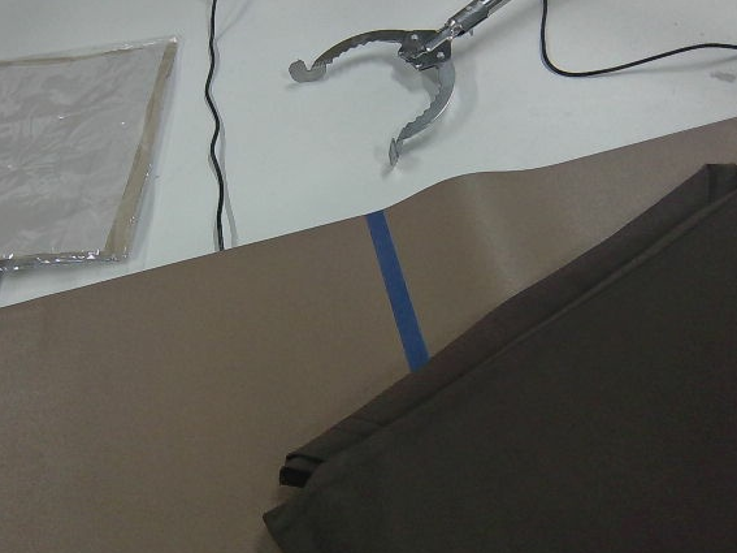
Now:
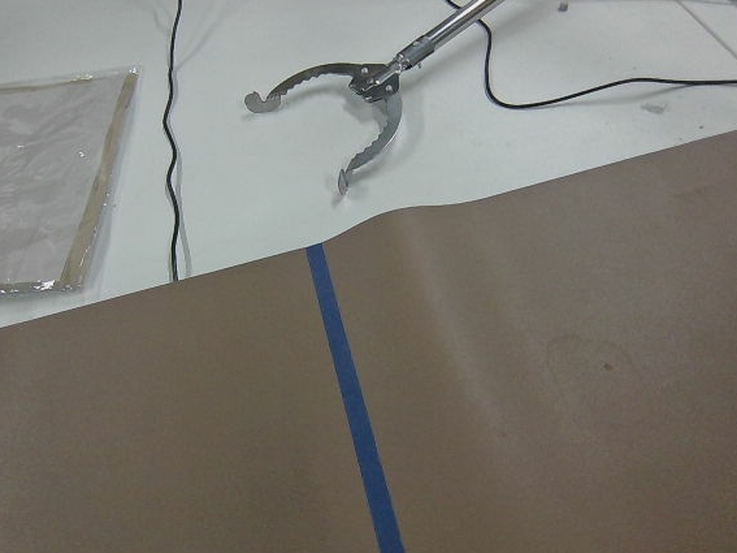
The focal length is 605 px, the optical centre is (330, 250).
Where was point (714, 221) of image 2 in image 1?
out of view
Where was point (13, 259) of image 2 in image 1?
[57, 229]
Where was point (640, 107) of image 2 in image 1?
[709, 75]
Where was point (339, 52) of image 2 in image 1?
[387, 19]
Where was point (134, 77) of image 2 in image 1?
[174, 46]
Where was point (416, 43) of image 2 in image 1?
[469, 8]
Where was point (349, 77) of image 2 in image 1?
[397, 44]
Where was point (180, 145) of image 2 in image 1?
[222, 115]
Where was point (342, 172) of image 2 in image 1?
[393, 142]
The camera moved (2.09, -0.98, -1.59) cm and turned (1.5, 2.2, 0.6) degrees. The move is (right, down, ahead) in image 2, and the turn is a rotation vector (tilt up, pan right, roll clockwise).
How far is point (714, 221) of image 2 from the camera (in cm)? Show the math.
In image 1: out of view, so can't triangulate
Estimated depth ≈ 32.4 cm
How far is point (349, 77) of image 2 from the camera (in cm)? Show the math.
In image 1: (397, 44)
Lens distortion: small
With the camera's turn undone = (397, 44) rotated by (-1.5, -2.2, -0.6) degrees = (371, 62)
Parallax in x = 371 - 349 = 22 px
Pixels from centre = 371 - 330 = 41 px
Depth = (focal length · move right - pixels from centre · move ahead) / parallax = (605 · 2.09 - 41 · (-1.59)) / 22 = (1264.45 - (-65.19)) / 22 = 1329.64 / 22 = 60.4 cm
